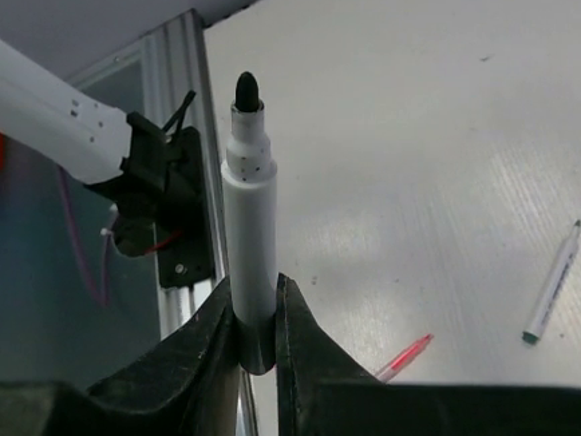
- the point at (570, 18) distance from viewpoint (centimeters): 51.4
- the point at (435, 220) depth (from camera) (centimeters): 50.2
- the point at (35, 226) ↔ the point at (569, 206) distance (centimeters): 66.2
